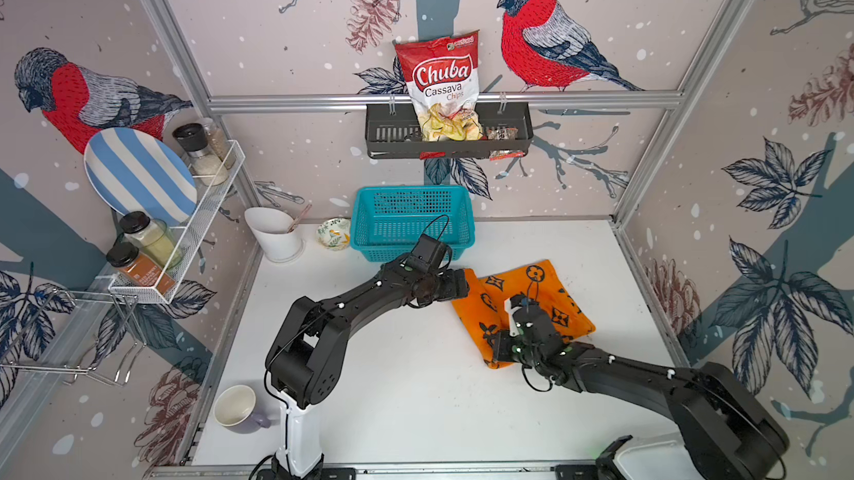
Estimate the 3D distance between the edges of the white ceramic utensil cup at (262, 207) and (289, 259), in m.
0.17
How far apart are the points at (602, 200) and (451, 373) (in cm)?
77.7
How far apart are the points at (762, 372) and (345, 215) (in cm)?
114.0
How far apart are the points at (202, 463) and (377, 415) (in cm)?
37.7
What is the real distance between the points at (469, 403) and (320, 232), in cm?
65.7
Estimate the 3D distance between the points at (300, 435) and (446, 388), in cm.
39.9
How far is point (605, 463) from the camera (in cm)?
66.4
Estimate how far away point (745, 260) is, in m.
0.80
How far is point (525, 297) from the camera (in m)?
0.82
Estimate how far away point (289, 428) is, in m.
0.58
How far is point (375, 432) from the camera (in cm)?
83.4
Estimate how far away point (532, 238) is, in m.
1.20
